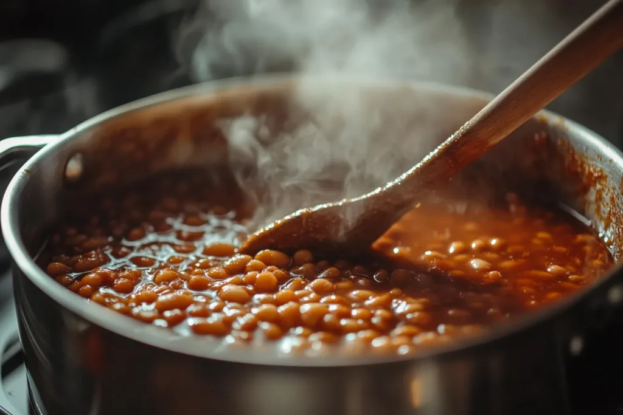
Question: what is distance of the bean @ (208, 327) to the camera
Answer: The estimated depth of the bean @ (208, 327) from the camera is 307 mm.

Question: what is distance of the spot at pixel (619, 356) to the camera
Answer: The estimated depth of the spot at pixel (619, 356) from the camera is 276 mm.

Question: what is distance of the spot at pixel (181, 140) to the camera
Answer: The estimated depth of the spot at pixel (181, 140) from the camera is 427 mm.

